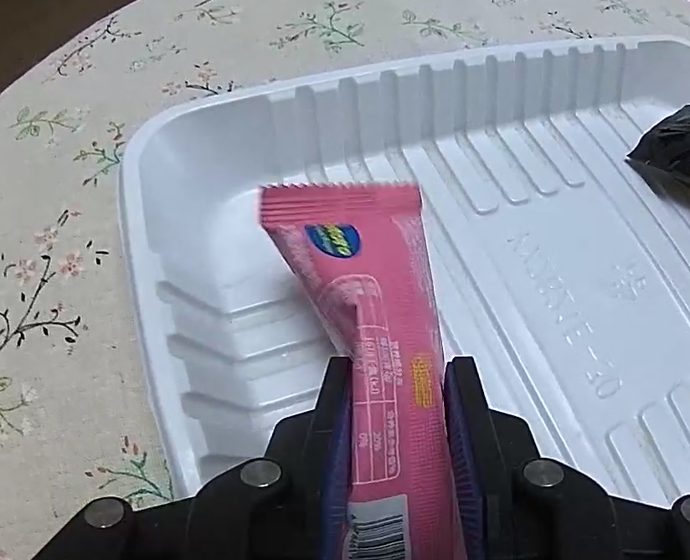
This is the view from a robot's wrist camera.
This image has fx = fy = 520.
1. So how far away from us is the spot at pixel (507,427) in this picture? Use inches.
~3.4 in.
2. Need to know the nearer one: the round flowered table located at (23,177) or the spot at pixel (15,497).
The spot at pixel (15,497).
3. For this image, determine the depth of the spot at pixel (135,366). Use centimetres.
~15.1 cm.
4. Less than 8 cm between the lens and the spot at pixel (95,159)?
No.
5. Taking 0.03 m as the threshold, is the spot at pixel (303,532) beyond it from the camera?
Yes.
